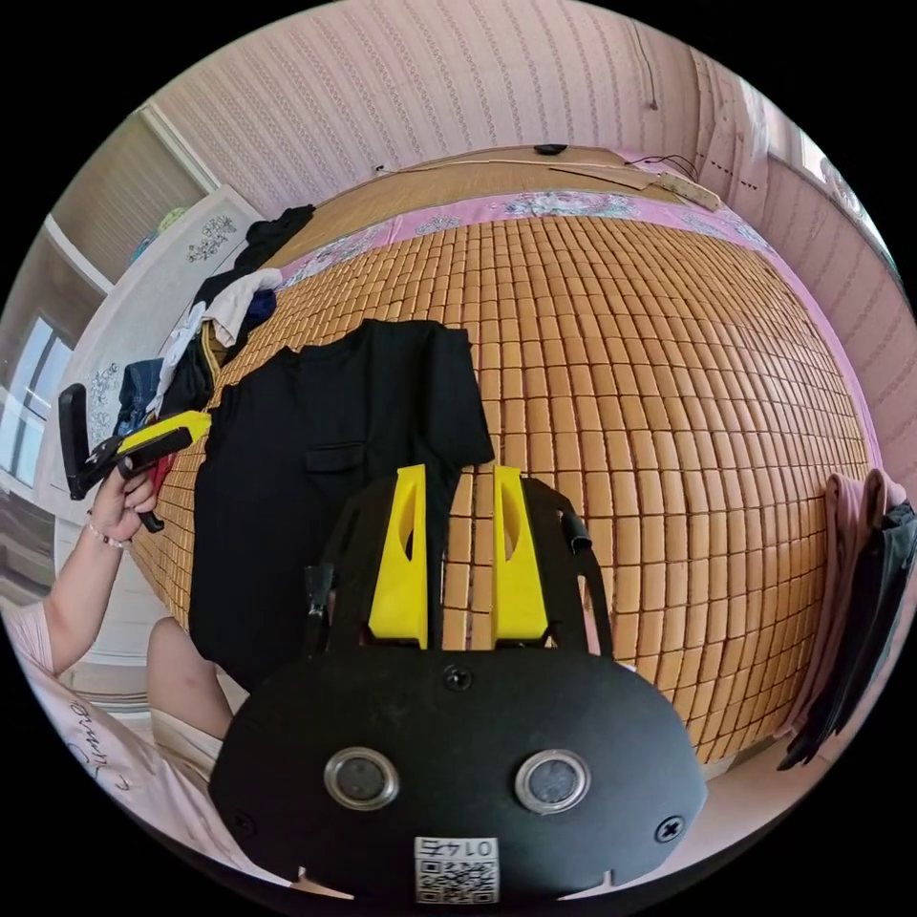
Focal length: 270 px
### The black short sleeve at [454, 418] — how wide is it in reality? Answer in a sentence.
The black short sleeve at [454, 418] is roughly 5.8 cm across.

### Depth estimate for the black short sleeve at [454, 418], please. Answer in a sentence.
Measured from the camera, the black short sleeve at [454, 418] is 26.1 cm away.

